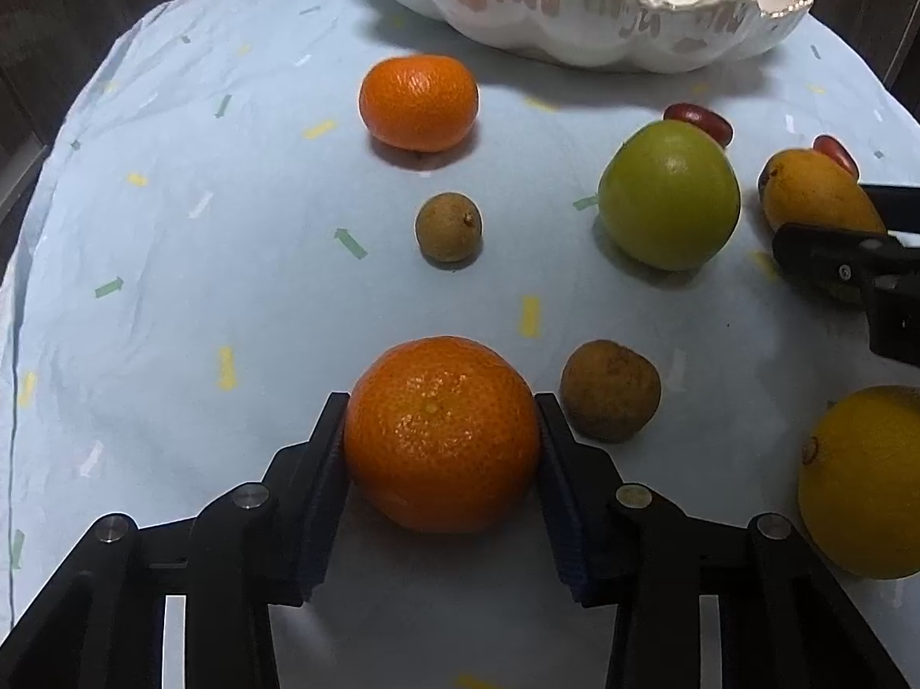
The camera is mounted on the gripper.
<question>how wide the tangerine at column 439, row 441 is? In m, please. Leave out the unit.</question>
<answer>0.042</answer>
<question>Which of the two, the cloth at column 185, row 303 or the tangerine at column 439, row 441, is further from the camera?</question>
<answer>cloth</answer>
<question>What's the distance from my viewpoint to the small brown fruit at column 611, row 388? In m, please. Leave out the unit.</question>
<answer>0.113</answer>
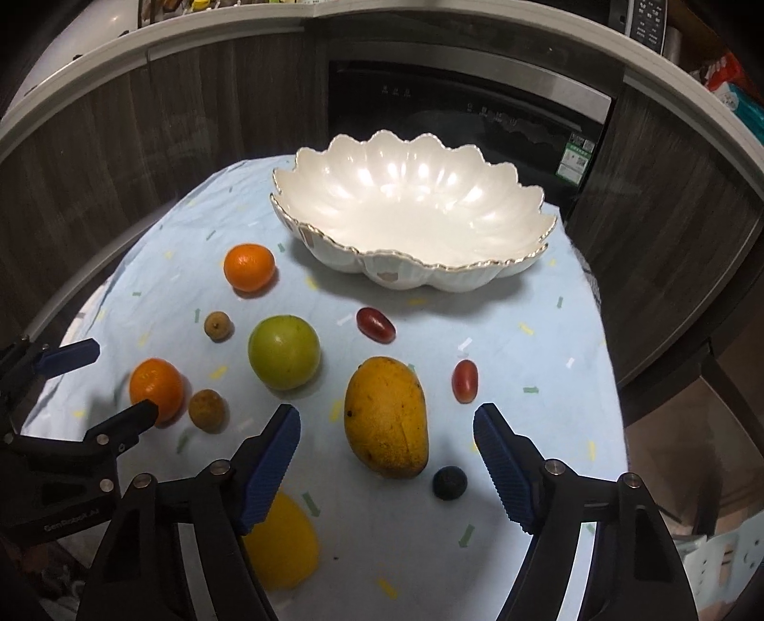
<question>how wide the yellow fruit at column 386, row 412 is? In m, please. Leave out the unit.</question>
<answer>0.047</answer>
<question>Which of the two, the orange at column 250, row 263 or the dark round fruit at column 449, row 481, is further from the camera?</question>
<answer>orange</answer>
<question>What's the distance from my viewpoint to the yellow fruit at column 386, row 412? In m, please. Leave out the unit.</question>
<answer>0.157</answer>
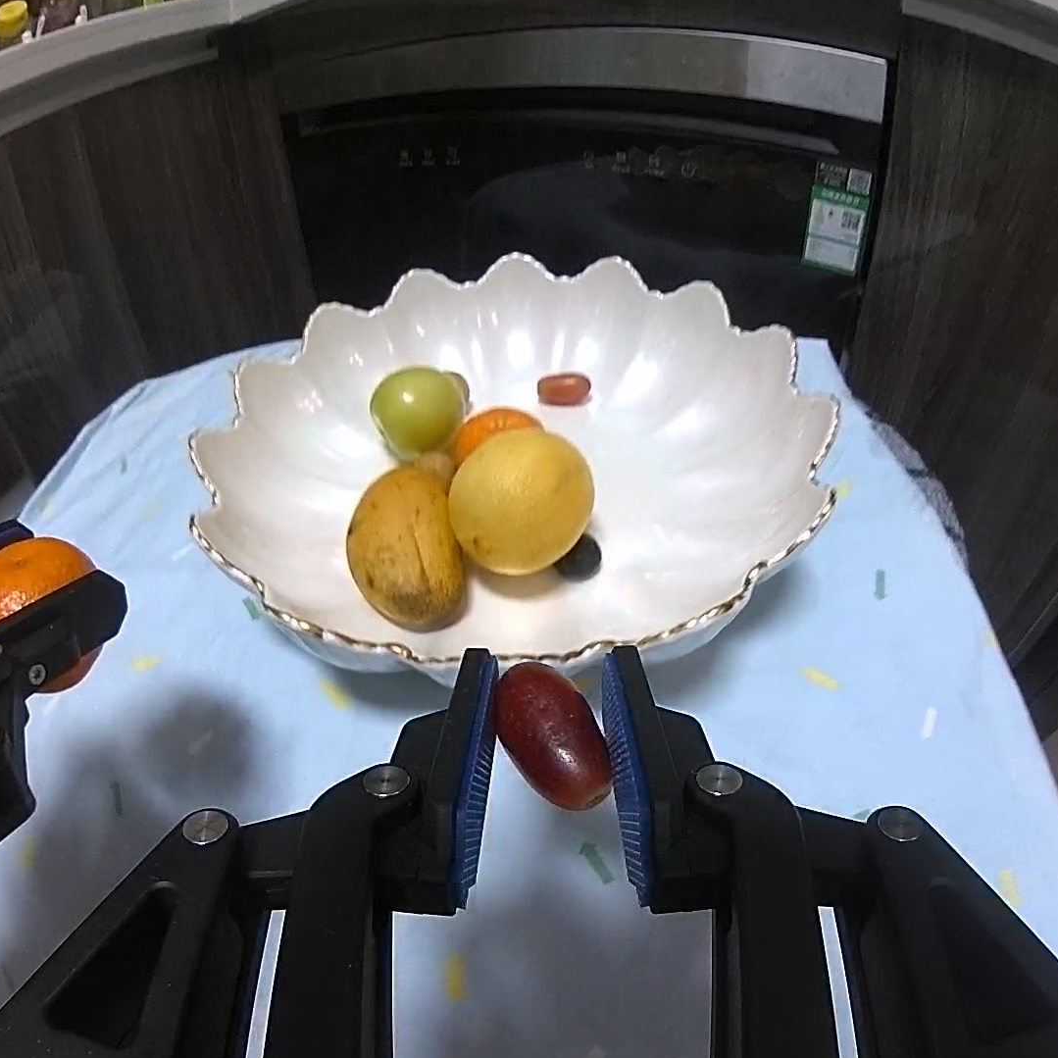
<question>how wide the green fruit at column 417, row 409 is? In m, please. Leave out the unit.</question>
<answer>0.044</answer>
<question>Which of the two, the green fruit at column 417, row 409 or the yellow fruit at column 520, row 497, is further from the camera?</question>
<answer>green fruit</answer>
